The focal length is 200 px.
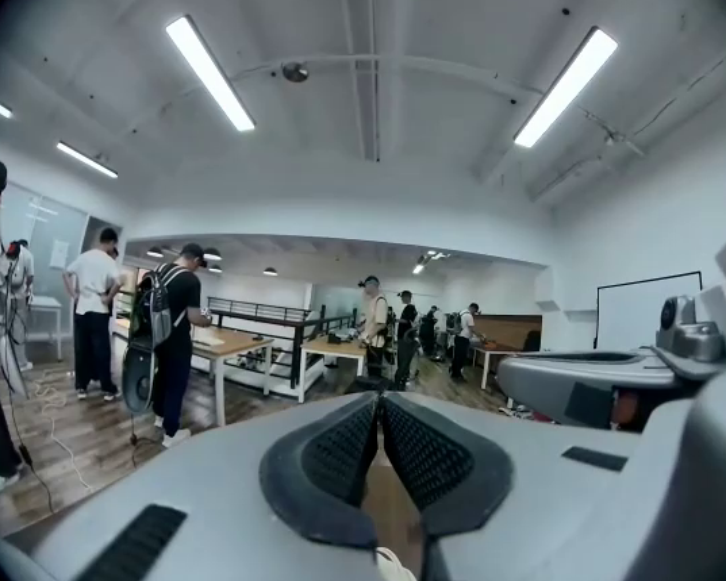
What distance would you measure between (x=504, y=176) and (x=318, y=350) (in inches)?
140.45

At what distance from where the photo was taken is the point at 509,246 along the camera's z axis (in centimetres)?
240.0

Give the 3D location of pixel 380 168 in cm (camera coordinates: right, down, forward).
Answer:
(22.9, -174.5, 264.6)

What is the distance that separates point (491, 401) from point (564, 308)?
1778 mm

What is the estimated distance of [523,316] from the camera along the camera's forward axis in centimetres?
310.4

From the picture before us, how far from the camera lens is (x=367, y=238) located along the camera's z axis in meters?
2.56

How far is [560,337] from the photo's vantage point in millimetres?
2159

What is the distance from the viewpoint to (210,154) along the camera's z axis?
276.1cm

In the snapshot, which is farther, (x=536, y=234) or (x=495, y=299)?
(x=495, y=299)

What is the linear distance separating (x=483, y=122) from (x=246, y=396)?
4.33m

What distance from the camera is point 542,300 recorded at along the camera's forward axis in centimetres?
237.1

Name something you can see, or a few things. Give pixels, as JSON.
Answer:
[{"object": "white drawstring", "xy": [396, 576]}]

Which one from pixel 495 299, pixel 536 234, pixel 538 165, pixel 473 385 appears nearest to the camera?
pixel 538 165

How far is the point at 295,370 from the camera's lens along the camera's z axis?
8.399 feet

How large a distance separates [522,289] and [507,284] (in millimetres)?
499

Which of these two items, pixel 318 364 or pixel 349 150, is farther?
pixel 318 364

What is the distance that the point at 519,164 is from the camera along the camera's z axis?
2058 millimetres

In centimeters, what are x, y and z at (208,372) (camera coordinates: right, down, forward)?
(-232.7, 121.2, 257.7)
